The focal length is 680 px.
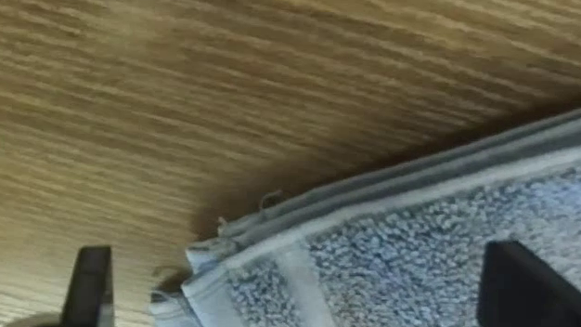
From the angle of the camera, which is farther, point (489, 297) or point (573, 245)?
point (573, 245)

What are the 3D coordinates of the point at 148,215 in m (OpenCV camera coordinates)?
(-0.045, 0.016, 0.212)

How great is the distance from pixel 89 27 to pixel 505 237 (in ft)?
0.44

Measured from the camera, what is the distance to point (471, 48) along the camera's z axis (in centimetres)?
19.8

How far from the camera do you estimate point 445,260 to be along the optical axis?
20.9 centimetres

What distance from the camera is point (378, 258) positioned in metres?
0.21

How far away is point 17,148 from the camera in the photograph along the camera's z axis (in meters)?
0.20

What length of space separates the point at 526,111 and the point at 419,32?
0.04 meters

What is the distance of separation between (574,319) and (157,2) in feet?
0.42

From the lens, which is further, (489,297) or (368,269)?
(368,269)

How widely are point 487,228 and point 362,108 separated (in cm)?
5.0

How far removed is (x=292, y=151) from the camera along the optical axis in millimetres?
207

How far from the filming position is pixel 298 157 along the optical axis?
208mm

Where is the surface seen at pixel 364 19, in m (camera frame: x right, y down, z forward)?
(0.019, -0.039, 0.194)

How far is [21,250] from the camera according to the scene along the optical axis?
0.21 meters

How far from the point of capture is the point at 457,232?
0.677 feet

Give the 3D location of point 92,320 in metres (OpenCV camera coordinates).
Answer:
(-0.036, 0.029, 0.120)

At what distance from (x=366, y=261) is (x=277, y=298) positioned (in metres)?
0.03

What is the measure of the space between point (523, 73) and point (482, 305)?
0.224 ft

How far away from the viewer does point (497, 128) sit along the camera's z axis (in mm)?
206

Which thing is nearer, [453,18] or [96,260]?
[96,260]
